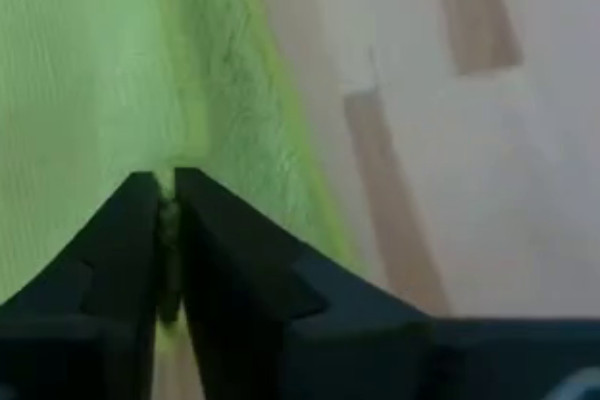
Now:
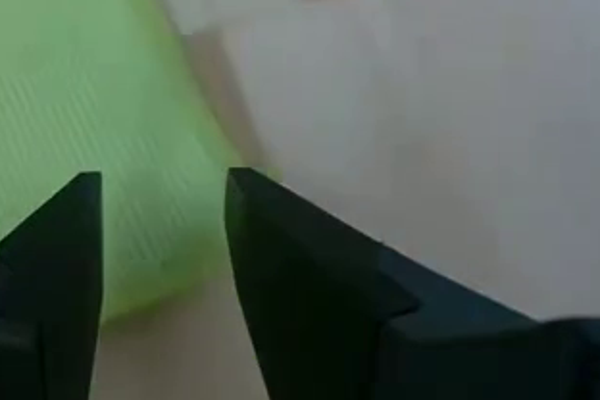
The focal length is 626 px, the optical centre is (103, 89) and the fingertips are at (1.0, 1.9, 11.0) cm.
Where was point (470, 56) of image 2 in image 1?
out of view
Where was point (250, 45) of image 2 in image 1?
[402, 109]
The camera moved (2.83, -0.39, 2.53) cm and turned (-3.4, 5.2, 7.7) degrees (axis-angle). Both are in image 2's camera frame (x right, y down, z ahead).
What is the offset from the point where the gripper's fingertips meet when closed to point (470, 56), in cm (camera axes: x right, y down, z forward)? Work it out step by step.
Same point in image 1: out of view, so can't triangulate
Estimated depth ≈ 12.5 cm
Right of the camera = (x - centre x) · depth / focal length = (470 - 103) · 12.5 / 626 = 7.3 cm
Down from the camera = (y - centre y) · depth / focal length = (56 - 89) · 12.5 / 626 = -0.7 cm
Offset = (right, down, depth) - fingertips = (7.3, -0.7, 12.5) - (1.0, 1.9, 11.0) = (6.3, -2.6, 1.5) cm
Between the fingers? no
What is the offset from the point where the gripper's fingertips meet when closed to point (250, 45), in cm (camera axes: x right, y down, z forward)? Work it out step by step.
Same point in image 1: (402, 109)
Lens distortion: small
Without the rotation = (402, 109) rotated by (3.4, -5.2, -7.7) degrees = (333, 37)
Shift in x = 333 - 250 = 83 px
Pixels from centre = 333 - 103 = 230 px
Depth = (focal length · move right - pixels from centre · move ahead) / shift = (626 · 2.83 - 230 · 2.53) / 83 = (1771.58 - 581.9) / 83 = 1189.68 / 83 = 14.3 cm
Right of the camera = (x - centre x) · depth / focal length = (250 - 103) · 14.3 / 626 = 3.4 cm
Down from the camera = (y - centre y) · depth / focal length = (45 - 89) · 14.3 / 626 = -1.0 cm
Offset = (right, down, depth) - fingertips = (3.4, -1.0, 14.3) - (1.0, 1.9, 11.0) = (2.4, -2.9, 3.3) cm
Between the fingers? no
